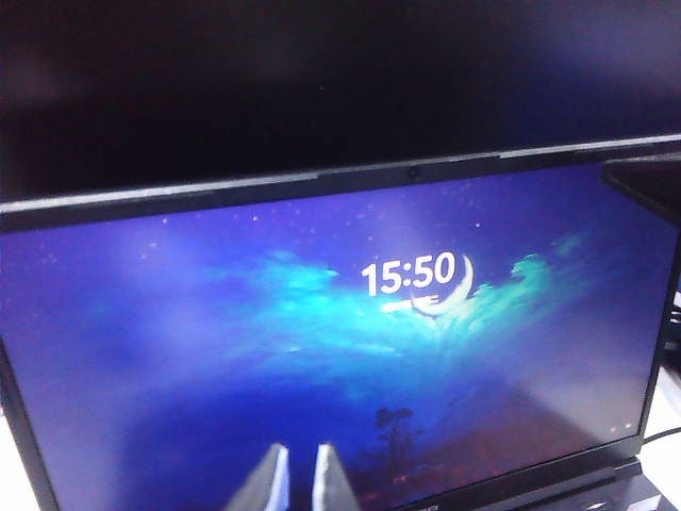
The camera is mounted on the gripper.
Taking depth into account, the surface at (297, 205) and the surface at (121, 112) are 11.9 centimetres apart.
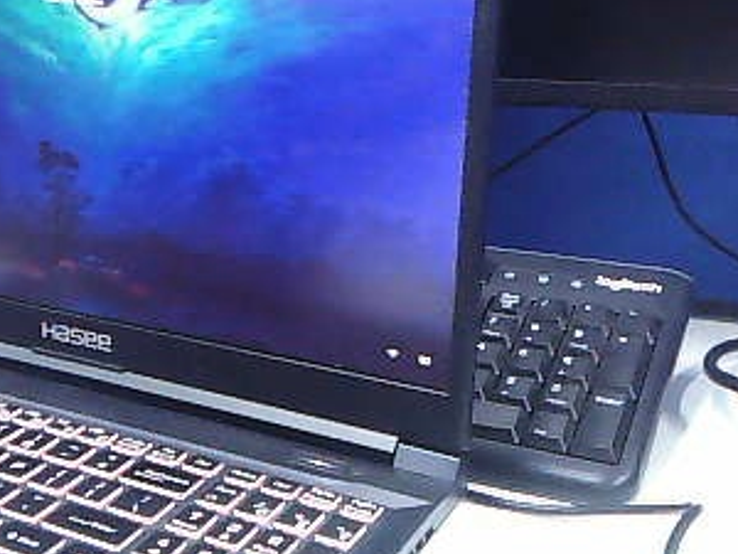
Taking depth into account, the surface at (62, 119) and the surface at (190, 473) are 16.1 centimetres apart.
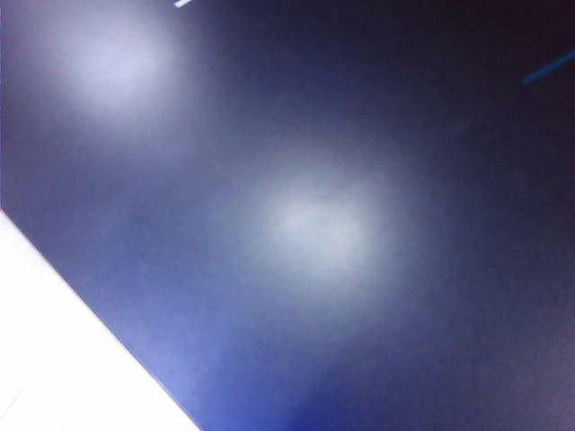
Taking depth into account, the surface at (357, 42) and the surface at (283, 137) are 4.9 centimetres apart.
